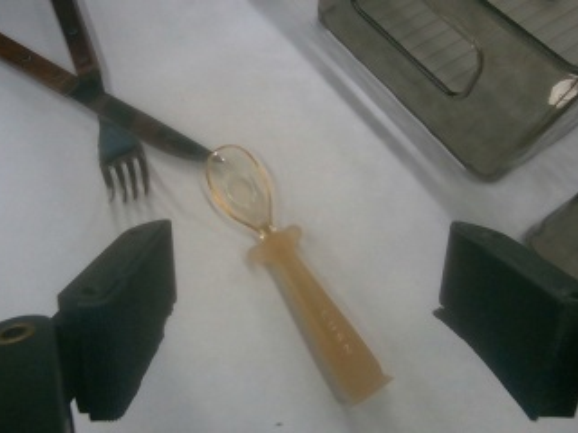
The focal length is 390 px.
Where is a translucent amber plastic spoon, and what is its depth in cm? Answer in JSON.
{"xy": [237, 177], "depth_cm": 20.6}
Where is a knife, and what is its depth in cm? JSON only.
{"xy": [109, 107], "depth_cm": 22.2}
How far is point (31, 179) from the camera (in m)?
0.21
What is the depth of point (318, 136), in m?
0.21
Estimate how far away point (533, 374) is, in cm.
7.1
